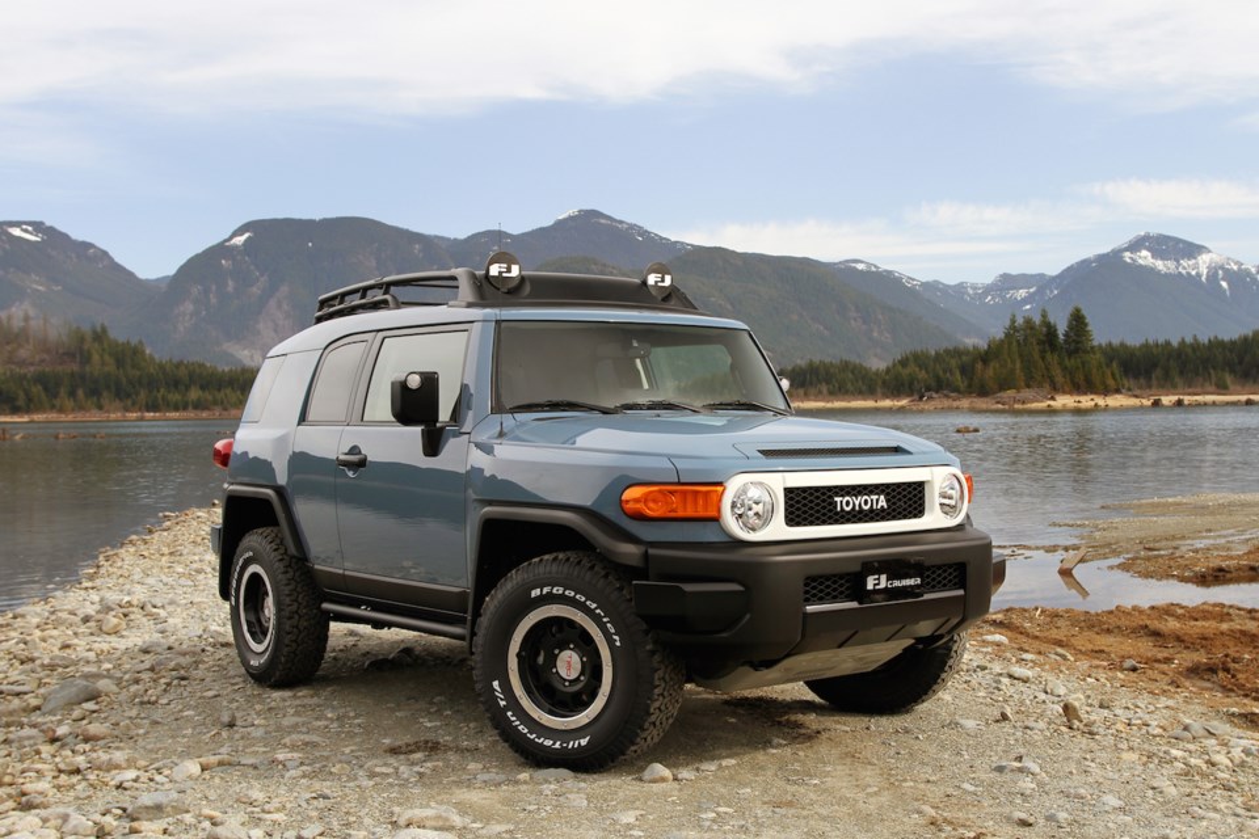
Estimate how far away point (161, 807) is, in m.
5.55
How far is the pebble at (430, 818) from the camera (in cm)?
527.0
